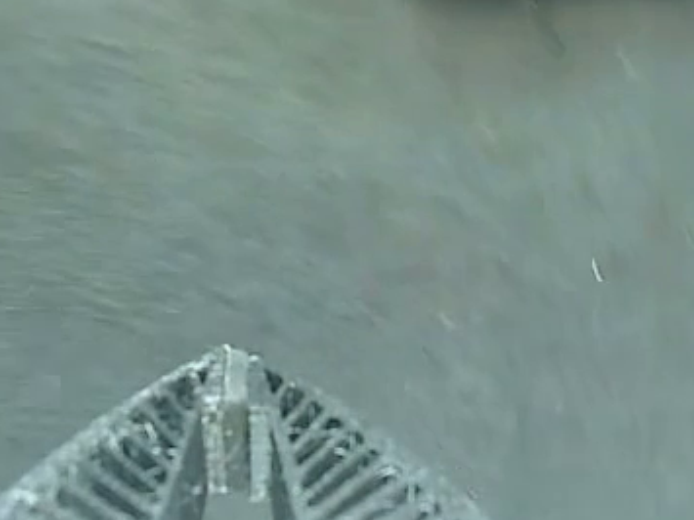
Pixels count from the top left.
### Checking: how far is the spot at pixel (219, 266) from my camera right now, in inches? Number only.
7.9

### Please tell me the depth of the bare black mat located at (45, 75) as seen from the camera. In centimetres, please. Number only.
19.0

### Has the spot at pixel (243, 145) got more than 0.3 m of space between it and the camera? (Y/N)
N

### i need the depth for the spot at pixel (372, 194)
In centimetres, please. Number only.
20.6

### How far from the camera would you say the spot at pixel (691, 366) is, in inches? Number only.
8.7

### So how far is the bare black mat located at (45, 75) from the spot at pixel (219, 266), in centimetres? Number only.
5.7

